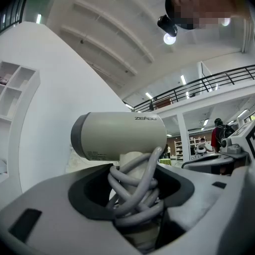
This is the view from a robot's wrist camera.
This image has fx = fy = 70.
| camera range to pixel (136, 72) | 4.43 meters |
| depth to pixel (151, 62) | 3.77 meters |
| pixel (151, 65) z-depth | 3.95 meters |
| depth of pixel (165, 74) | 3.51 meters |
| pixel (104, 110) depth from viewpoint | 1.29 meters |
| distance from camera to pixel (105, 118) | 0.11 meters |
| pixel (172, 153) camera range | 6.62 meters |
